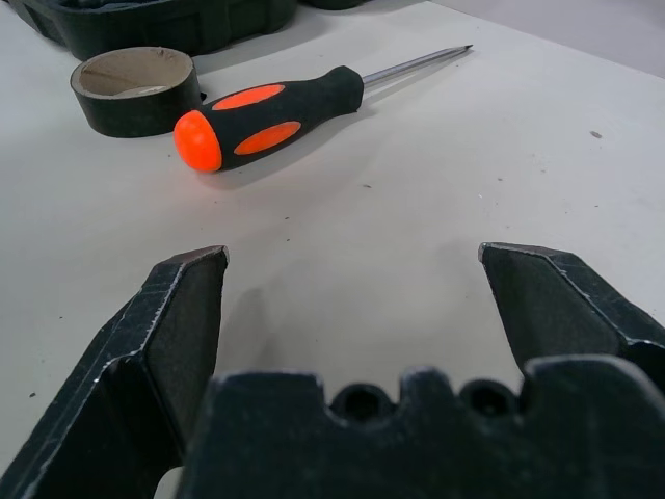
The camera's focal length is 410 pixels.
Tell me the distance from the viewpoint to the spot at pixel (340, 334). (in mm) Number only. 108
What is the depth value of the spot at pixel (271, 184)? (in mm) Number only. 154
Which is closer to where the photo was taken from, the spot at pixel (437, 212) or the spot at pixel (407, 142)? spot at pixel (437, 212)
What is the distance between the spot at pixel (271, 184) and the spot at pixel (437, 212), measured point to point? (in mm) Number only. 62
